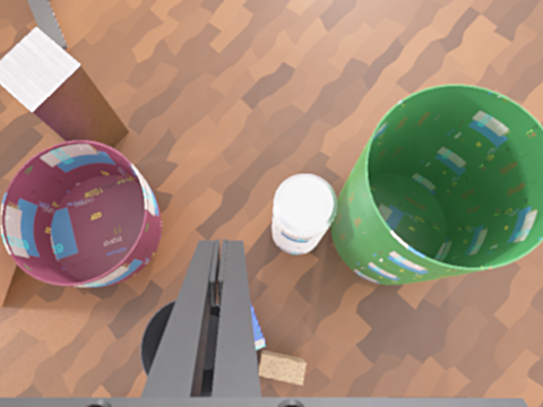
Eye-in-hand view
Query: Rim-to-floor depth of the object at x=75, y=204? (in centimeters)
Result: 9
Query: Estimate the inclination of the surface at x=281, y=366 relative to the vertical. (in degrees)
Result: 90
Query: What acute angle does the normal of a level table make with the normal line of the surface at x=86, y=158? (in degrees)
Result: 87
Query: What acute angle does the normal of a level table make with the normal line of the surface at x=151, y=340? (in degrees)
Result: 88
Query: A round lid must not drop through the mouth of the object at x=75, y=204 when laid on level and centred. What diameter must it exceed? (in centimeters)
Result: 14
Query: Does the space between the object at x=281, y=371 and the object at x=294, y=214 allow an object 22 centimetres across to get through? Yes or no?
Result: no
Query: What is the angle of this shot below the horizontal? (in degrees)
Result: 77
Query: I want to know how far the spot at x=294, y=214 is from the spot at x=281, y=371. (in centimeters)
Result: 15
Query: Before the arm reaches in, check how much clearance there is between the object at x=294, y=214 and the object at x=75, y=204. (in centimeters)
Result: 12
